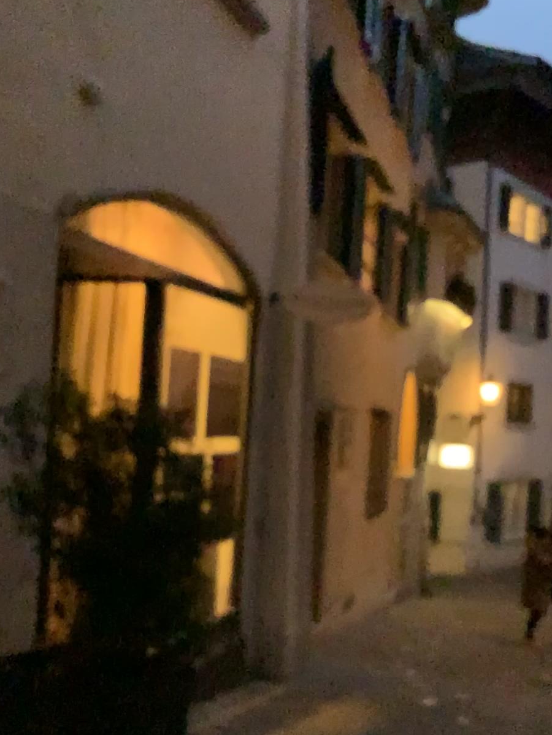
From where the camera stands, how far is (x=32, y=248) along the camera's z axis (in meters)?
4.01

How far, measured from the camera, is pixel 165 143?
4937mm

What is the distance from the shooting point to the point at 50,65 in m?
4.07

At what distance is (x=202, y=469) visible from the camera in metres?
3.88

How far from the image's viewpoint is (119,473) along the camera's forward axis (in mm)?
3549

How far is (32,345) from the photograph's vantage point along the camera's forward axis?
402 cm

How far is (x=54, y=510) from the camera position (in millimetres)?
3578

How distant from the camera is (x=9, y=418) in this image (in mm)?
3767

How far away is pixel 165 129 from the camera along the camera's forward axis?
4.93 m
